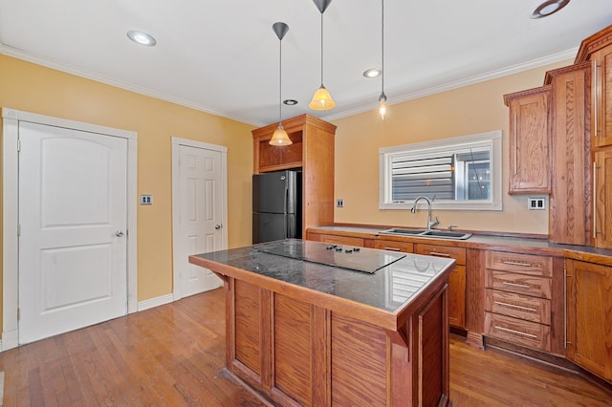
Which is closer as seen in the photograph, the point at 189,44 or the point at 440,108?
the point at 189,44

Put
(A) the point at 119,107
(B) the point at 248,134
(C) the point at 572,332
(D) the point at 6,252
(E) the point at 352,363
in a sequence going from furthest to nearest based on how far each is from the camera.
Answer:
1. (B) the point at 248,134
2. (A) the point at 119,107
3. (D) the point at 6,252
4. (C) the point at 572,332
5. (E) the point at 352,363

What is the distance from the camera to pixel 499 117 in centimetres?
268

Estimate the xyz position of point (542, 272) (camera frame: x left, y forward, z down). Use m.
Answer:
(-1.84, 2.00, 0.54)

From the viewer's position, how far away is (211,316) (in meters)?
2.90

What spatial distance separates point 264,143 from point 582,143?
12.4 ft

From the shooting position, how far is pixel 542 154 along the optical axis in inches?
89.2

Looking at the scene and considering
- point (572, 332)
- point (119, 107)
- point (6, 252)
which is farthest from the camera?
point (119, 107)

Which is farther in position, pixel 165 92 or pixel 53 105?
pixel 165 92

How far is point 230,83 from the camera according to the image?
2.97 meters

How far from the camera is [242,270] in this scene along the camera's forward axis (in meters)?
1.43

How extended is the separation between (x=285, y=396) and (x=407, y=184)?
276cm

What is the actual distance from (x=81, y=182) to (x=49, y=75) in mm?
1050

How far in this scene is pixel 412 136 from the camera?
3258 millimetres

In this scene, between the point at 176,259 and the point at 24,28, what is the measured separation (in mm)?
2567

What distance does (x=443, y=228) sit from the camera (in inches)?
119

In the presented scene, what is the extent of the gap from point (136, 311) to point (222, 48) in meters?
3.02

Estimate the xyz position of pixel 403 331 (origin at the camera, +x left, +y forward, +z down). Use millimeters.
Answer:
(-382, 1013, 502)

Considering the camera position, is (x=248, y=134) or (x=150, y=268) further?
(x=248, y=134)

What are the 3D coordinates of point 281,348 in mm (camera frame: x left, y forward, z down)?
(143, 1511, 850)

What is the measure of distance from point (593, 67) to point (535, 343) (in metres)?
2.13

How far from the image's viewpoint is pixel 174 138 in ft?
11.1

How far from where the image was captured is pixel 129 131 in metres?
2.99
